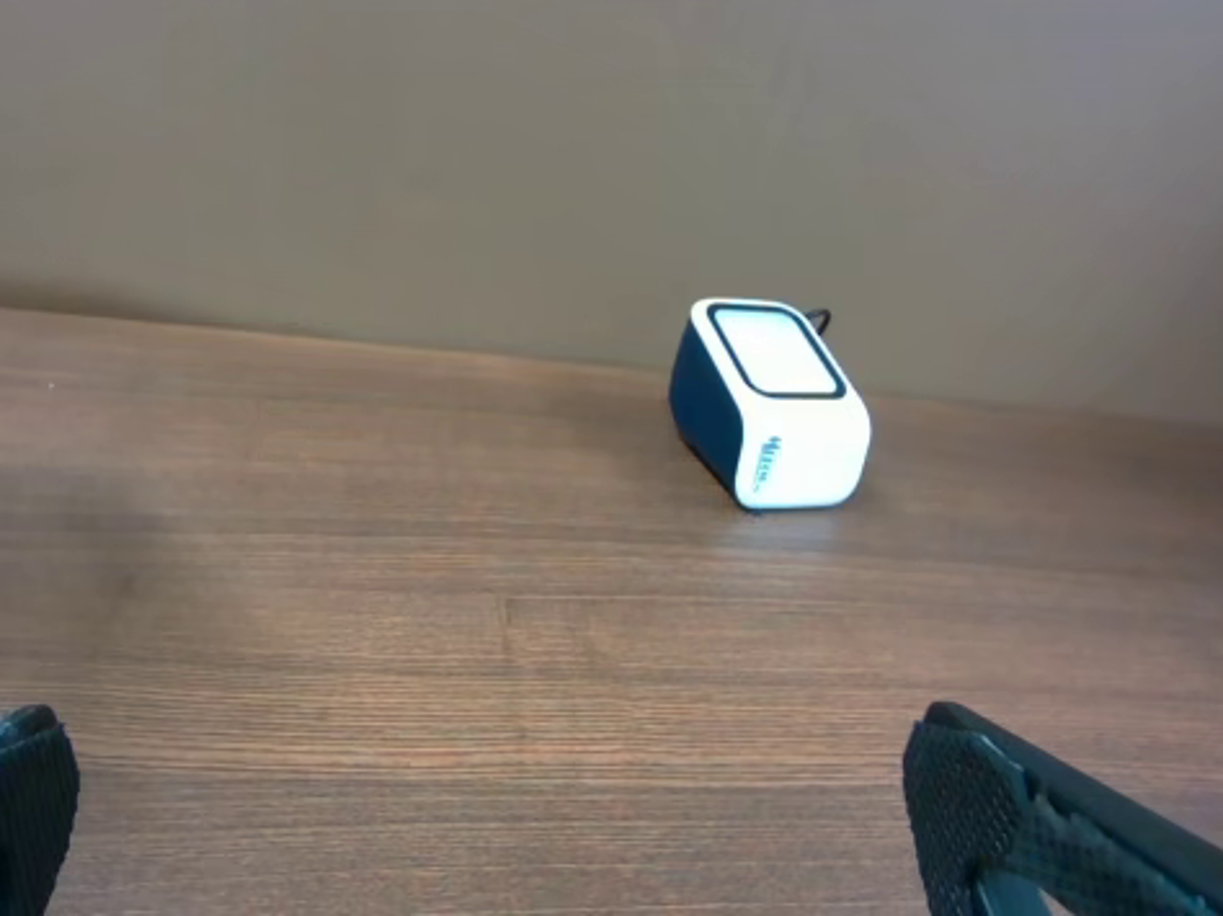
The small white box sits 18.7 in from the camera.
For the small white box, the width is 4.0 in.
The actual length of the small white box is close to 5.7 in.
